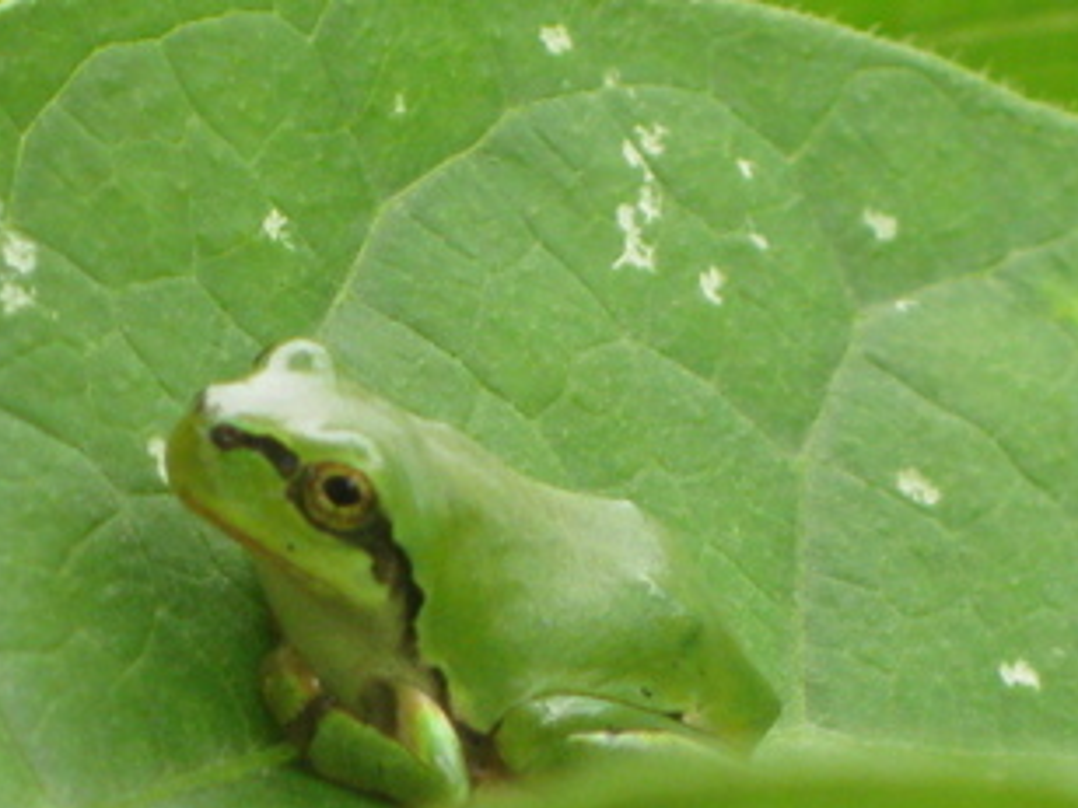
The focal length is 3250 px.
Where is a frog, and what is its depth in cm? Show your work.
Pixel: (453, 599)
Edges: (173, 438), (740, 753)
Size in pixels = sqrt((740 - 173)^2 + (753 - 438)^2) = 649 px
Actual size: about 2.9 cm
Depth = focal length * actual size / size in pixels = 3250 * 2.9 / 649 = 14.5 cm
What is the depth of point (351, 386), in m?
0.139
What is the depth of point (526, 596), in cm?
15.1
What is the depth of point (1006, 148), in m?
0.154
